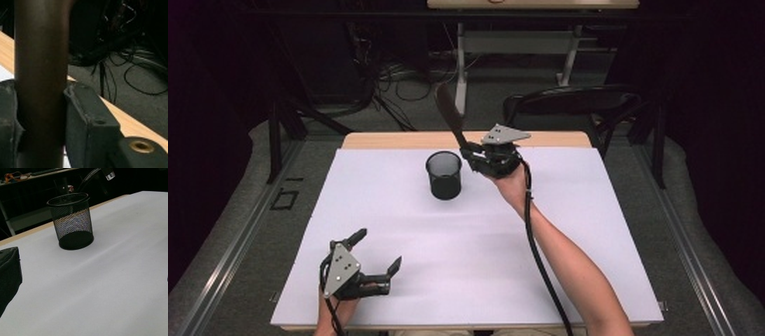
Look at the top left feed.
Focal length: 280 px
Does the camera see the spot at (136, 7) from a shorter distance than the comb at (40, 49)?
No.
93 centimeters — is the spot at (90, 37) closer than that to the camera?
No.
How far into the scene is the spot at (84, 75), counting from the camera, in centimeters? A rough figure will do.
Maybe 167 centimeters.
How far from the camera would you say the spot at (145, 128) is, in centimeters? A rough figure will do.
42 centimeters, roughly.
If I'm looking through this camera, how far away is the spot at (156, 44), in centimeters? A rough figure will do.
Depth: 184 centimeters.
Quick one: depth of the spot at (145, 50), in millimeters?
The spot at (145, 50) sits about 2080 millimeters away.
